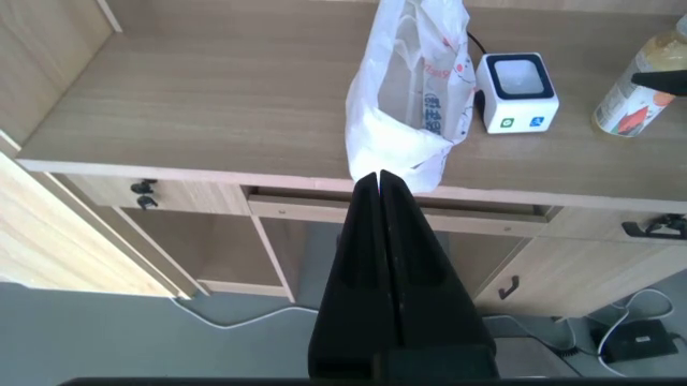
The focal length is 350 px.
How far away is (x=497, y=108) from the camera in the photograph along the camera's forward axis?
1.667 feet

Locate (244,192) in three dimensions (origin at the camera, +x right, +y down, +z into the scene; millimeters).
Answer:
(-163, -10, 583)

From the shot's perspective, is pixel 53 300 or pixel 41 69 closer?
pixel 41 69

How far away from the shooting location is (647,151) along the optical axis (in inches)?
20.56

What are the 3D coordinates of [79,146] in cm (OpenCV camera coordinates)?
(-40.4, -8.0, 53.6)

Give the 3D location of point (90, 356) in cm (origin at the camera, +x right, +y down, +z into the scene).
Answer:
(-77.0, 48.4, 106.5)

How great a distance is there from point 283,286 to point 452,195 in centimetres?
70.1

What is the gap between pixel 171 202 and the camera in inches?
24.21

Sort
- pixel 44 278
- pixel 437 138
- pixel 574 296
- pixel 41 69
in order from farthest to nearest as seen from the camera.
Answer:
1. pixel 44 278
2. pixel 574 296
3. pixel 41 69
4. pixel 437 138

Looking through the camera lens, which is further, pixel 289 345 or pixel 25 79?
pixel 289 345

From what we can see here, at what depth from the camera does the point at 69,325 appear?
3.666 ft

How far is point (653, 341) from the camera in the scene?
1.037 metres

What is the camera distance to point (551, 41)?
69.0 centimetres

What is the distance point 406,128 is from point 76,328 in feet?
4.150

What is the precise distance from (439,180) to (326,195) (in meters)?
0.200

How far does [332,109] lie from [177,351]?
0.929 m

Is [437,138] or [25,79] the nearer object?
[437,138]

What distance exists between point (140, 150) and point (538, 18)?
0.815 metres

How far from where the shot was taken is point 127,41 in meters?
0.689

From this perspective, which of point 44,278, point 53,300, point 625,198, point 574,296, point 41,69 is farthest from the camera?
point 53,300

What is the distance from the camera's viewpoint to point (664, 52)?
16.79 inches

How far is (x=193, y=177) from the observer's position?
1.722ft

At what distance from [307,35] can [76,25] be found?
41.1cm
